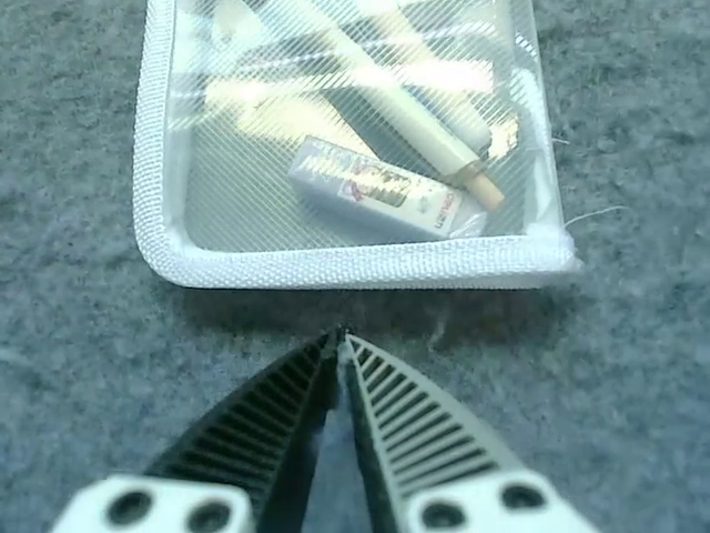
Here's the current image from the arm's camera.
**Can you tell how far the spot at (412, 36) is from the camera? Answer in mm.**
About 174mm.

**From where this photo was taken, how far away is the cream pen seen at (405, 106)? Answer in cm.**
About 16.6cm.

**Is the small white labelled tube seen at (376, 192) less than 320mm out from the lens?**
Yes.

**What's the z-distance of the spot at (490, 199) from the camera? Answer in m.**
About 0.158m.

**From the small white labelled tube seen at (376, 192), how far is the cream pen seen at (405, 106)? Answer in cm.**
About 3.2cm.

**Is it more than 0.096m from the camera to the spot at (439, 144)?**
Yes.

